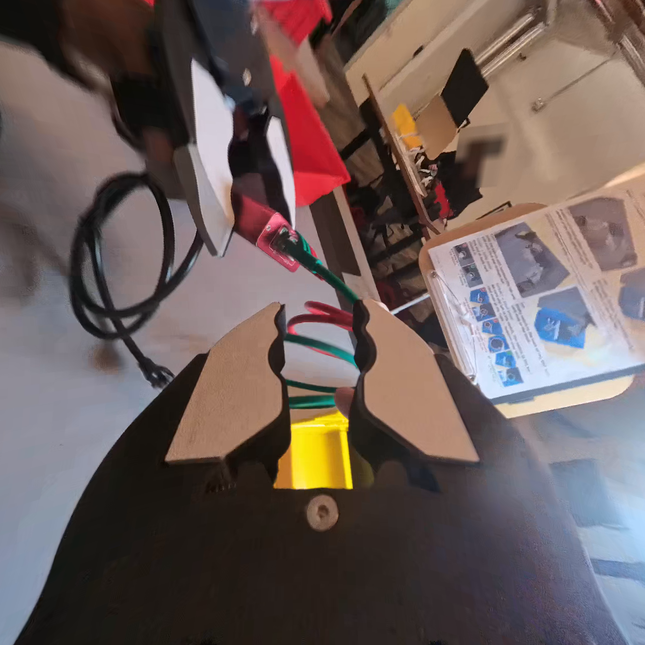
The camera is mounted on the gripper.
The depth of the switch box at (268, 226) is 0.155 meters.
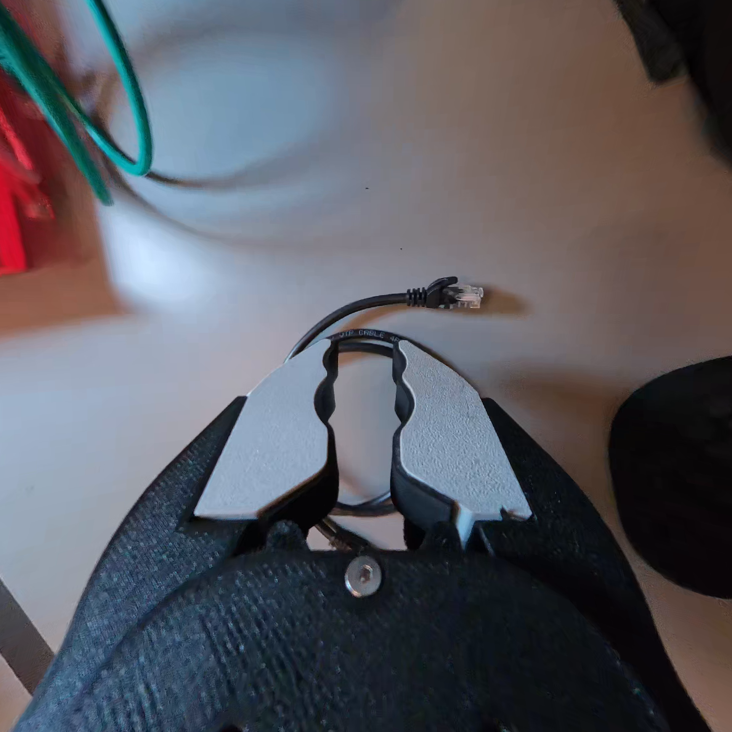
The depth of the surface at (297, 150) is 0.179 meters.
